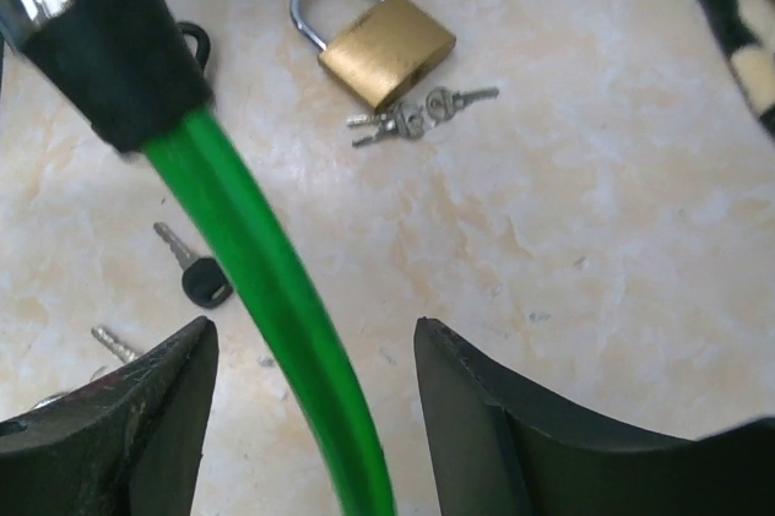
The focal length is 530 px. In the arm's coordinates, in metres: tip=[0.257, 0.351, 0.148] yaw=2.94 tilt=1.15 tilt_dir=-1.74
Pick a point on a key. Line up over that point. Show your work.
Key: pixel (205, 282)
Spot straight below the gripper: (319, 329)
Gap right in the image ≈ -0.074 m
Gap up in the image ≈ 0.045 m
Image right, in the arm's axes = (cos(yaw), sin(yaw)) = (cos(2.94), sin(2.94)) = (-0.980, 0.200)
Image up, in the arm's axes = (-sin(yaw), cos(yaw)) = (-0.200, -0.980)
Move = gap right × image right + gap up × image up = -0.074 × (-0.980, 0.200) + 0.045 × (-0.200, -0.980) = (0.064, -0.059) m
New position = tip + move = (0.257, 0.351) + (0.064, -0.059) = (0.321, 0.292) m
Distance to move = √(0.064² + (-0.059)²) = 0.087 m
Lined up to begin with (within 0.02 m)? 0.087 ≥ 0.02, so no
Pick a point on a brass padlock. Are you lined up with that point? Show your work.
Brass padlock: pixel (393, 44)
Spot straight below the gripper: (319, 329)
Gap right in the image ≈ 0.031 m
Gap up in the image ≈ 0.180 m
Image right, in the arm's axes = (cos(yaw), sin(yaw)) = (cos(2.94), sin(2.94)) = (-0.980, 0.200)
Image up, in the arm's axes = (-sin(yaw), cos(yaw)) = (-0.200, -0.980)
Move = gap right × image right + gap up × image up = 0.031 × (-0.980, 0.200) + 0.180 × (-0.200, -0.980) = (-0.066, -0.170) m
New position = tip + move = (0.257, 0.351) + (-0.066, -0.170) = (0.191, 0.181) m
Distance to move = √((-0.066)² + (-0.170)²) = 0.182 m
Lined up (within 0.02 m)? 0.182 ≥ 0.02, so no
